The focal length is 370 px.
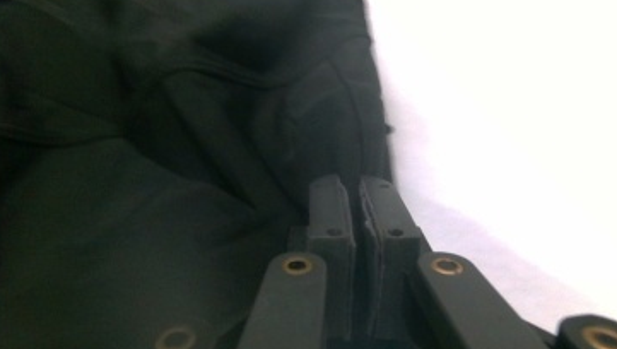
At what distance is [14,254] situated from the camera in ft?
0.540

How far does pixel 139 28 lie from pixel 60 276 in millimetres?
134

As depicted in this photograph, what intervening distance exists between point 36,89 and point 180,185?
0.319 ft

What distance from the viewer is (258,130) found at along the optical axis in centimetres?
16.6

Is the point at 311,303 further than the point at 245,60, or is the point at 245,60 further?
the point at 245,60

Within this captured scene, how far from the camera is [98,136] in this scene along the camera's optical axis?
193 mm

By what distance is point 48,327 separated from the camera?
138 mm

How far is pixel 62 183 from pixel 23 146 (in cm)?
2.8

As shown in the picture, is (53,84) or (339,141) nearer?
(339,141)

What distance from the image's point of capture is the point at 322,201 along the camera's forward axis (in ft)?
0.306

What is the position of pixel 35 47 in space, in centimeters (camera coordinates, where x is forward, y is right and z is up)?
(20.2, -14.6, 6.8)

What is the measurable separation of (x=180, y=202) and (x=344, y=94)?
0.087 m

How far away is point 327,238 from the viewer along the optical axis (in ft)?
0.248

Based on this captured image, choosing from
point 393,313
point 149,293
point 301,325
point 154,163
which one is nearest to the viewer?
point 301,325

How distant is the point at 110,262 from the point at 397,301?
0.128 metres

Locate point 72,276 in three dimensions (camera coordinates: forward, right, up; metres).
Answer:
(0.156, -0.099, -0.043)

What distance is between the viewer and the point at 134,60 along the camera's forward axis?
0.649ft

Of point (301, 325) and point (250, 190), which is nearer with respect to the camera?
point (301, 325)

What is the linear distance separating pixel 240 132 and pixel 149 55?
7.1 cm

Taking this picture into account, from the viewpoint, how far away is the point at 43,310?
0.473ft

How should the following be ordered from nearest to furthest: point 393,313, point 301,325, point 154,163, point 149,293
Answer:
1. point 301,325
2. point 393,313
3. point 149,293
4. point 154,163

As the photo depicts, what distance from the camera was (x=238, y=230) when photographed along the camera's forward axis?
0.153m

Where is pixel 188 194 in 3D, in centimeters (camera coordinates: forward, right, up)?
(17.1, -5.5, -0.9)
